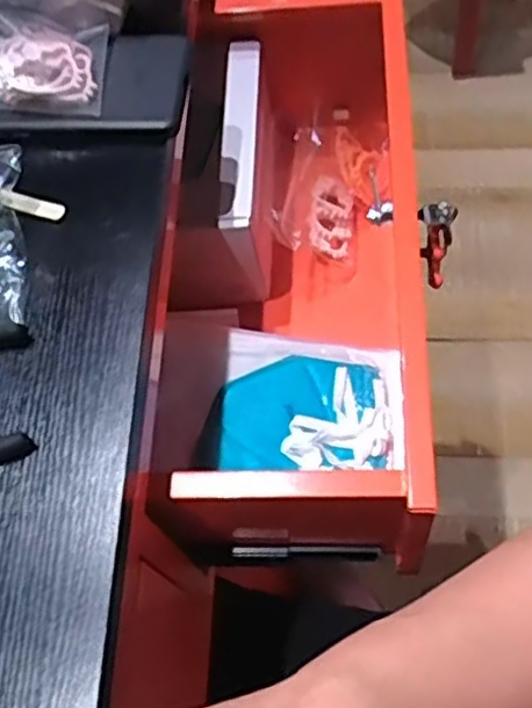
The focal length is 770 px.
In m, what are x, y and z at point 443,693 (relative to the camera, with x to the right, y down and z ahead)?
(0.061, 0.117, 0.260)

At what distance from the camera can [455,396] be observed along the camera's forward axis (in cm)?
112.6

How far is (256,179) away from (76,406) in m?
0.240

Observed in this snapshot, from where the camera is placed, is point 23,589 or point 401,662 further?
point 23,589

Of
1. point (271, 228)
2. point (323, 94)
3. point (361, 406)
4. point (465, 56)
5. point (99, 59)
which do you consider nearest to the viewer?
point (99, 59)

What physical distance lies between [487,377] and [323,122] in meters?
0.603

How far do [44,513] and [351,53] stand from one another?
450mm

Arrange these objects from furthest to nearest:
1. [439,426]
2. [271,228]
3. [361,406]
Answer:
[439,426] → [271,228] → [361,406]

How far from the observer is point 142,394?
14.75 inches

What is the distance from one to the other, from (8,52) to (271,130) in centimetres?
22.1

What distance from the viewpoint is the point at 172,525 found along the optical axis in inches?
16.10

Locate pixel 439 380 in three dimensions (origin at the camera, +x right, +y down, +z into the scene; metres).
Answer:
(0.259, 0.039, 1.135)

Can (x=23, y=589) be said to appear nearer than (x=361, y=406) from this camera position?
Yes

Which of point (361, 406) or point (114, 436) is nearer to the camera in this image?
point (114, 436)

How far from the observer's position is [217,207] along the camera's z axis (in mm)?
515

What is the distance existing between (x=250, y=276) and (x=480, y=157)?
2.898 ft

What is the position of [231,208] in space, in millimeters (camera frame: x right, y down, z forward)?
(-23, -97, 514)

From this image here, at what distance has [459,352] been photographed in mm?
1151

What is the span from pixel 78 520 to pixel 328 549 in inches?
7.09

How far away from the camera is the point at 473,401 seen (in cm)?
112.2

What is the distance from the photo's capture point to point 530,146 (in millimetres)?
1250

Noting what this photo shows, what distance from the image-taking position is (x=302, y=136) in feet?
1.952

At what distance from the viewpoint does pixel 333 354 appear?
1.687ft
